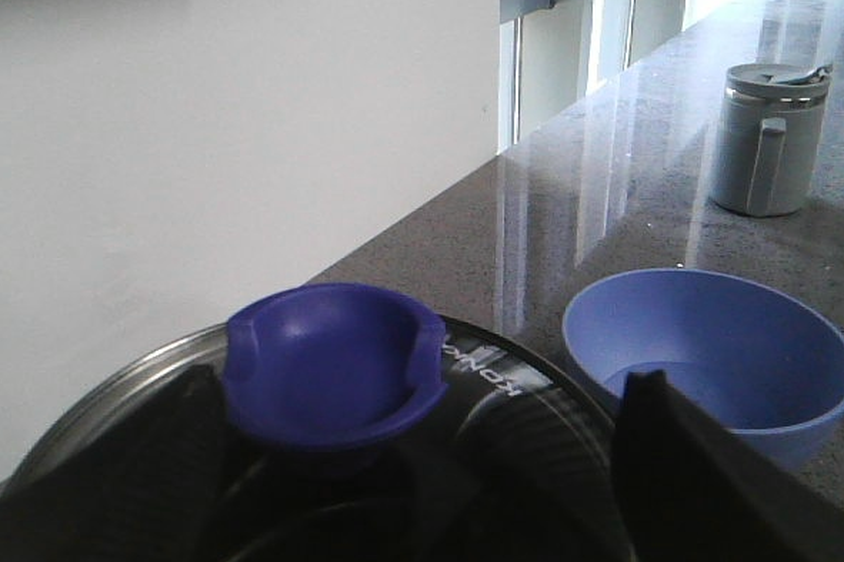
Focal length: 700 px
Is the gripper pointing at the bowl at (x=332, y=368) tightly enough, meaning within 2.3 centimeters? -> Nope
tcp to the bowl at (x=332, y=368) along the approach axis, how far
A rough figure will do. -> Roughly 6 centimeters
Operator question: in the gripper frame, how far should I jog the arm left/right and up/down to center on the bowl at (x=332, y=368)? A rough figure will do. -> 2 centimeters to the left, 3 centimeters down
